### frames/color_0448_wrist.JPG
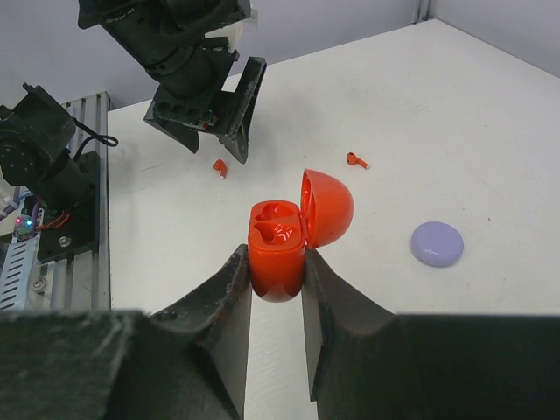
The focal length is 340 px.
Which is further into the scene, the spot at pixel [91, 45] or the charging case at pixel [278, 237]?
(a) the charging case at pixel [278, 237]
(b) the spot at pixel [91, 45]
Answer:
(b)
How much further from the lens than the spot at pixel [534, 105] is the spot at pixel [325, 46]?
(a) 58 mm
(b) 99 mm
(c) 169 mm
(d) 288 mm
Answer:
(d)
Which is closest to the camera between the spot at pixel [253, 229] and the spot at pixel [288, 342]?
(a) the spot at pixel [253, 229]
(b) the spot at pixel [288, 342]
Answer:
(a)
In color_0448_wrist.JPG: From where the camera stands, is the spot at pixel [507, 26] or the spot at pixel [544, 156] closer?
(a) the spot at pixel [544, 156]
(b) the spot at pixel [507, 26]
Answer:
(a)
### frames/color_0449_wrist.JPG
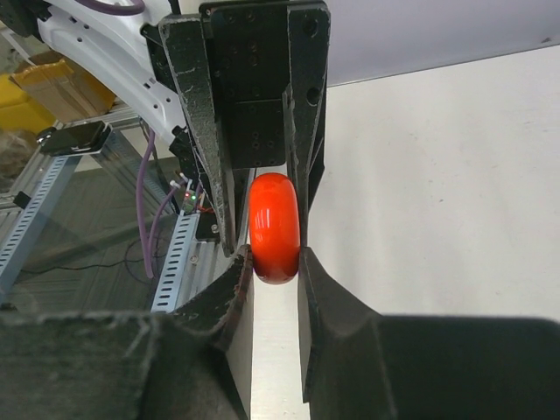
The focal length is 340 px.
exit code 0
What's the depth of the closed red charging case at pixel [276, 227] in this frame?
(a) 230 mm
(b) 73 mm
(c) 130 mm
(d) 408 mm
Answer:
(c)
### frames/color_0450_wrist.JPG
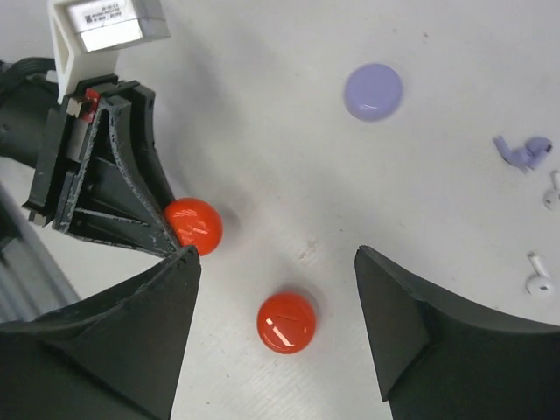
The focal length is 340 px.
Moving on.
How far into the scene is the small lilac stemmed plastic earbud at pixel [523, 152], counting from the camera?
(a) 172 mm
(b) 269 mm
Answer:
(b)
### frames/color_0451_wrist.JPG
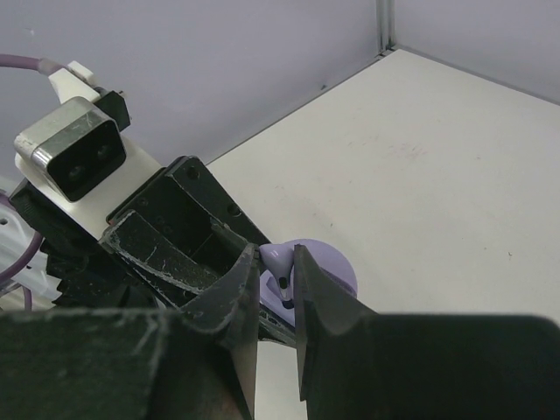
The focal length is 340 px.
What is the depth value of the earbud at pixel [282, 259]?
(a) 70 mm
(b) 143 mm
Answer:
(b)
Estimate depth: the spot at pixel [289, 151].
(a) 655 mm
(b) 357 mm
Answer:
(a)
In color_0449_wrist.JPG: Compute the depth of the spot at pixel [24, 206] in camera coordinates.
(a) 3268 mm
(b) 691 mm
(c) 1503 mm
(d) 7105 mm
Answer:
(b)
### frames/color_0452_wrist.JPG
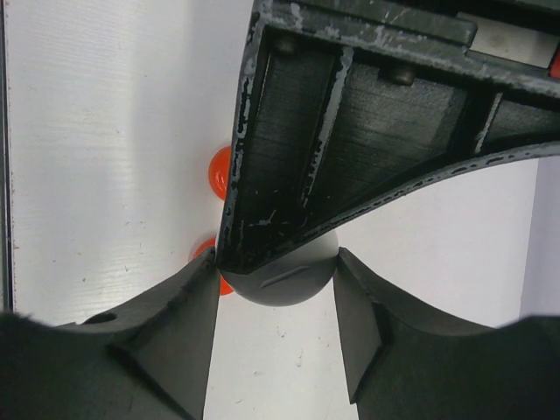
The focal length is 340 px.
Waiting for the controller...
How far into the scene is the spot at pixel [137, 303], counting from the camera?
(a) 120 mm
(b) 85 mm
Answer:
(b)
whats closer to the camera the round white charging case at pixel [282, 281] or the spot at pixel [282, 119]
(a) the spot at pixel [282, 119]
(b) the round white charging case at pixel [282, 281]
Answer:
(a)
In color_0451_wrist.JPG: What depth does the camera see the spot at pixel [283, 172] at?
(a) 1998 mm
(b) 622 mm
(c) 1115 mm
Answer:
(b)
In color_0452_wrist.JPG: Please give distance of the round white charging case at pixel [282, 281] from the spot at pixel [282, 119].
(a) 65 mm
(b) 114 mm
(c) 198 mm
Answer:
(a)
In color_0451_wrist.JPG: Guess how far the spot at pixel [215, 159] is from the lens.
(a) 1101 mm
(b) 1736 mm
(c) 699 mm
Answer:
(c)
